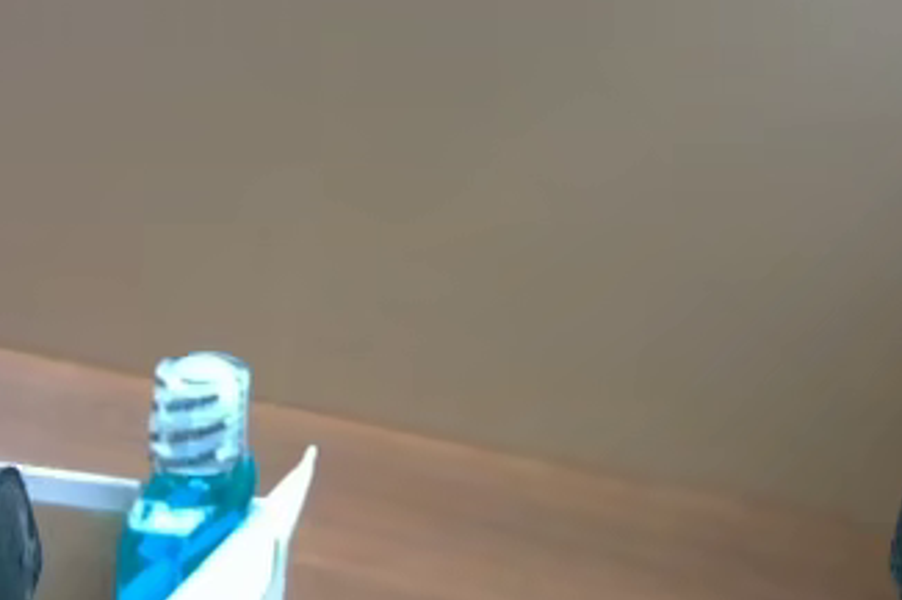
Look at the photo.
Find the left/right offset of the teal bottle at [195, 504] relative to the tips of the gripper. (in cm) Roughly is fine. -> 10 cm to the left
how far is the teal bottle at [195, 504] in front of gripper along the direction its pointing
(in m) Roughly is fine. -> Approx. 0.15 m
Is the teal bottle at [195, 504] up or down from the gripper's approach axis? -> Down
